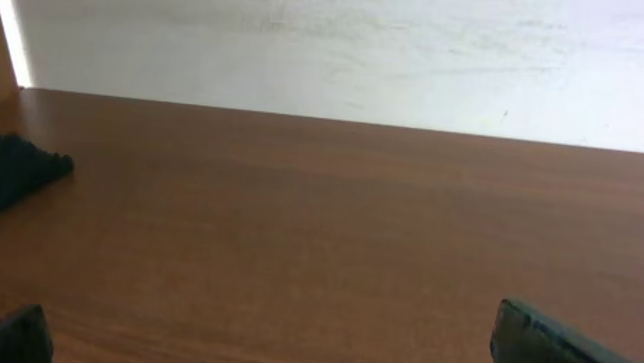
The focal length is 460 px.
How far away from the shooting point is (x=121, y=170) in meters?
0.48

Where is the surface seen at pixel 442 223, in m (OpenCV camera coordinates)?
(0.110, 0.038, 0.440)

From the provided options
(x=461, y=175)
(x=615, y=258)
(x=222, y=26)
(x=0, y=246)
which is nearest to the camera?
(x=0, y=246)

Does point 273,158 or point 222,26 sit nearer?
point 273,158

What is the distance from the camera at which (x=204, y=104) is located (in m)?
0.65

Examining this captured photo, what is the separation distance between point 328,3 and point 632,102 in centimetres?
38.0

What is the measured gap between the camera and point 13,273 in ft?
1.10

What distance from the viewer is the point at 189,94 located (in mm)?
647

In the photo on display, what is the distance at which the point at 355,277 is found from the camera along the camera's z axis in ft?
1.21

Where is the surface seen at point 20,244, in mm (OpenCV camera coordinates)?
(-257, 54, 365)

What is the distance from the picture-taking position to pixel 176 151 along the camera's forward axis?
524 mm

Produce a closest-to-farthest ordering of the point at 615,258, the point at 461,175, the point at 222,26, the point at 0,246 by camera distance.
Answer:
1. the point at 0,246
2. the point at 615,258
3. the point at 461,175
4. the point at 222,26

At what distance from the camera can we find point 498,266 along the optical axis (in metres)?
0.39

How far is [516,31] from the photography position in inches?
21.64

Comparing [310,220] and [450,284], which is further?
[310,220]

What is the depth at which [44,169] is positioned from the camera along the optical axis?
0.44 m

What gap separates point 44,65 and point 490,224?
0.66 m

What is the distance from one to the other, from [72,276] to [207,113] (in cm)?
33.7

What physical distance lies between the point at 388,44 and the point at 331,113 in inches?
4.70

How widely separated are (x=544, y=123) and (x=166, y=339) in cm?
51.8

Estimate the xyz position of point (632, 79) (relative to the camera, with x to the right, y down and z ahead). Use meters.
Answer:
(0.358, -0.119, 0.561)

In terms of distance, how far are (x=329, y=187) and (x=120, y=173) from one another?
226 mm

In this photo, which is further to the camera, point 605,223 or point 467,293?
point 605,223
